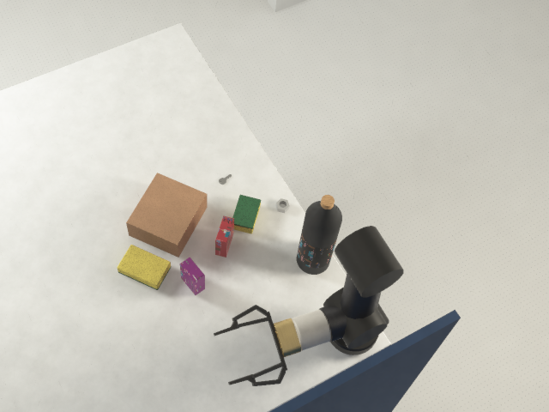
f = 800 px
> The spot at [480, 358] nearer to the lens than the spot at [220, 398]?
No
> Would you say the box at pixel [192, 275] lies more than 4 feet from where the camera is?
Yes
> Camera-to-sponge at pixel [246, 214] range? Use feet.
6.9 feet
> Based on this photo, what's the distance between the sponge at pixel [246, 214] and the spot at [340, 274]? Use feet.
1.0 feet
